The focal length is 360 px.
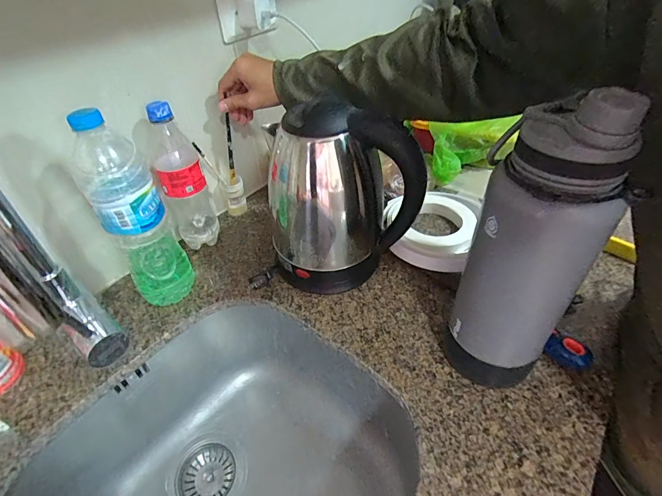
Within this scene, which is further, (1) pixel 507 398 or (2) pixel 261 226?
(2) pixel 261 226

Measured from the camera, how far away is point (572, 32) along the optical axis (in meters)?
0.293

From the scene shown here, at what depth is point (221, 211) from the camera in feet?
2.145

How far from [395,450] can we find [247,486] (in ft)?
0.733

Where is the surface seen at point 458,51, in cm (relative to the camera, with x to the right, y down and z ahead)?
(14.3, -22.3, 40.2)

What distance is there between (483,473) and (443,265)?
0.248m

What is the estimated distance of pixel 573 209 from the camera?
257 millimetres

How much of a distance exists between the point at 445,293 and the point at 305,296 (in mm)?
191

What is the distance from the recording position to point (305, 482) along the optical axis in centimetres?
53.4

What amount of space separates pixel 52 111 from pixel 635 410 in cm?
73.9

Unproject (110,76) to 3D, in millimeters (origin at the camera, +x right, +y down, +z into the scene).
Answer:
(-284, -221, 427)

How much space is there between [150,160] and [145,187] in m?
0.137

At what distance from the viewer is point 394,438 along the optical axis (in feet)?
1.793

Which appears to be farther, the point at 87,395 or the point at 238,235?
the point at 238,235

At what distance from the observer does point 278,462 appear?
557 millimetres

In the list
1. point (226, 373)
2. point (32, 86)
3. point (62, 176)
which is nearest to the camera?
point (32, 86)

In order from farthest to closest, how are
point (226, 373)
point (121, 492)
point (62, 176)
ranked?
point (226, 373)
point (121, 492)
point (62, 176)

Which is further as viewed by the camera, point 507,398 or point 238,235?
point 238,235

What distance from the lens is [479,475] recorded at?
35.2 centimetres

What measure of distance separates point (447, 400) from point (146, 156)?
0.500 meters

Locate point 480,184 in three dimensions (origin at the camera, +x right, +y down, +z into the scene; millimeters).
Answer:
(267, -118, 661)

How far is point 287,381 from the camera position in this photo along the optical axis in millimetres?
617

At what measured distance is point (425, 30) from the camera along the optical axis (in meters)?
0.420
